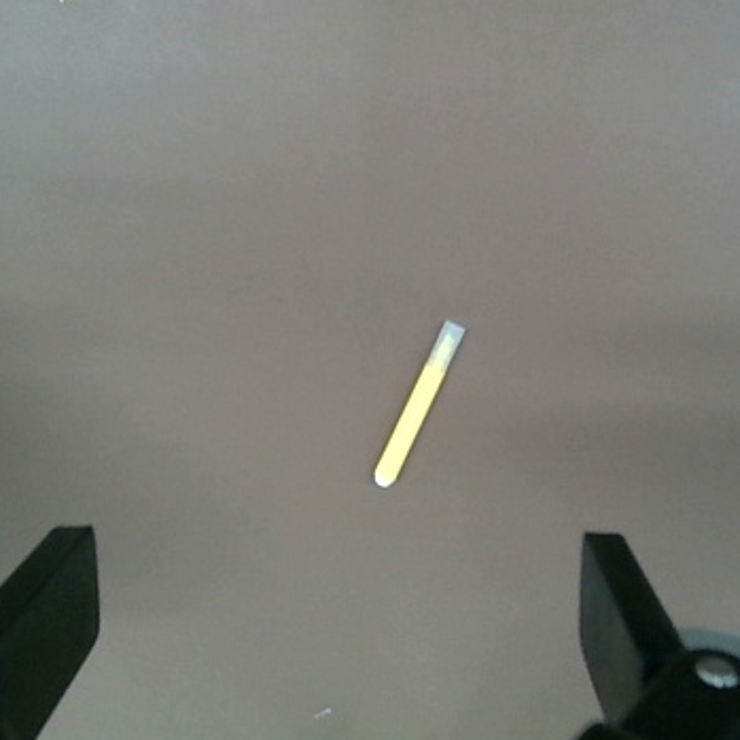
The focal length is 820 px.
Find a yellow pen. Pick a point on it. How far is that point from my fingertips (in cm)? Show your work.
Where the fingertips would meet: at (347, 550), depth ≈ 16.4 cm
Yellow pen: at (420, 406), depth ≈ 59.2 cm
Forward = object depth - fingertip depth = 59.2 - 16.4 = 42.8 cm
Right of the fingertips ≈ 2.4 cm
Down from the fingertips ≈ 5.2 cm
Straight-line distance = √(forward² + right² + down²) = √(42.8² + 2.4² + 5.2²) = 43.2 cm
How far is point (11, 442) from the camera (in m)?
0.60
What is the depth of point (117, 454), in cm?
60.4
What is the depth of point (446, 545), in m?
0.61
